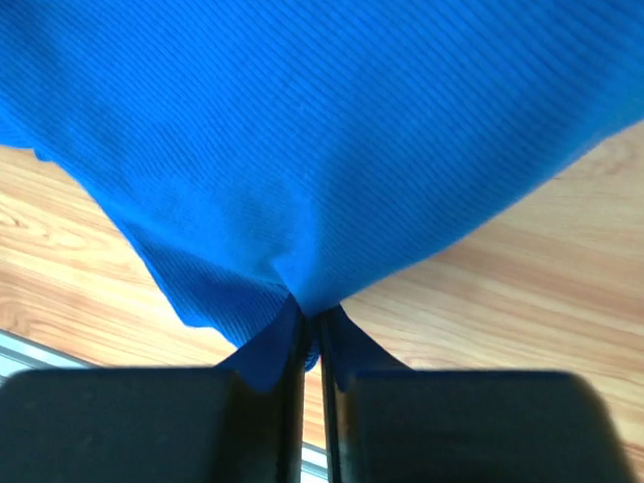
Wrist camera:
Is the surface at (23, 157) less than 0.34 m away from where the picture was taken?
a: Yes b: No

a: Yes

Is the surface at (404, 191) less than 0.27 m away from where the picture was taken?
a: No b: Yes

b: Yes

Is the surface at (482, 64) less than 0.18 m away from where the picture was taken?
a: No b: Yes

b: Yes

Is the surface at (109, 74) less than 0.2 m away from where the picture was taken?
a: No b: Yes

b: Yes

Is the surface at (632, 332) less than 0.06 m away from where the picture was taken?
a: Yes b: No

b: No

